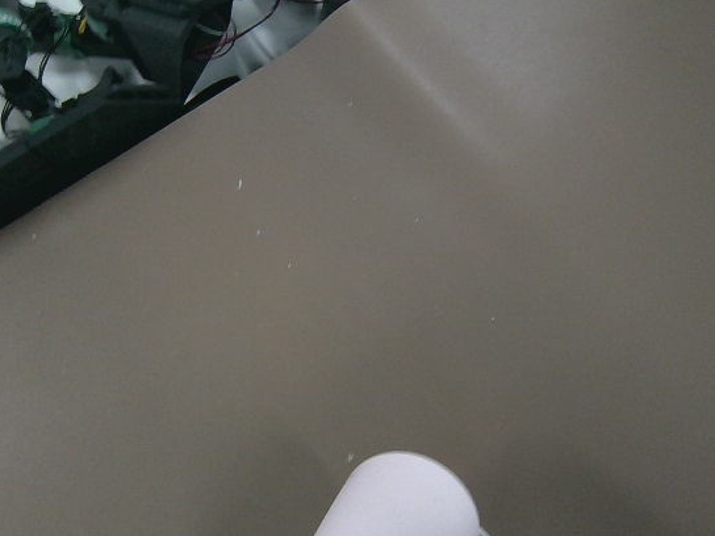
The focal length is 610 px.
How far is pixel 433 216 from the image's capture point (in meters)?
0.45

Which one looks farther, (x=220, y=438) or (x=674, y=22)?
(x=674, y=22)

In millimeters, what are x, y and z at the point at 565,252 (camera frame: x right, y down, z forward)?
(148, -11, 429)

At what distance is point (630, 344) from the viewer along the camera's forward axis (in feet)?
1.33

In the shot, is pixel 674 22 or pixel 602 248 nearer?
pixel 602 248

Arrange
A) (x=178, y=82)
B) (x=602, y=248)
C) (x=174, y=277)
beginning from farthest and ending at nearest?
(x=178, y=82) → (x=174, y=277) → (x=602, y=248)

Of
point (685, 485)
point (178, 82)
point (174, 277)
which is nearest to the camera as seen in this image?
point (685, 485)

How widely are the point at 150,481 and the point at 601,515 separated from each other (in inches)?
11.85

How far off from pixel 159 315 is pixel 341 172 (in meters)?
0.17

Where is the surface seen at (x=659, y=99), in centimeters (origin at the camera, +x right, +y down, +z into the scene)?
(22.5, -12.6, 45.1)

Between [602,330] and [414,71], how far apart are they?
0.24m

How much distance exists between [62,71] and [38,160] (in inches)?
5.32

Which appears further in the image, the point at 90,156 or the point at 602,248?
the point at 90,156

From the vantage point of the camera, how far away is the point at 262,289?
45.0cm

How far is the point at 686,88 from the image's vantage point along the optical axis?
1.477 feet

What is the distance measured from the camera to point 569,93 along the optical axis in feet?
1.51

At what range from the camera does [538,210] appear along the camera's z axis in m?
0.44

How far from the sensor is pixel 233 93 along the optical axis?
497 mm

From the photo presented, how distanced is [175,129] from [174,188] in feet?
0.17

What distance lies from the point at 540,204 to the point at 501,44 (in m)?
0.14

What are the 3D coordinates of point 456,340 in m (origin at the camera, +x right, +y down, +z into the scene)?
(0.069, 0.051, 0.422)

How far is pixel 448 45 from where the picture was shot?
0.49 meters

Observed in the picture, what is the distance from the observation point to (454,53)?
1.585 ft
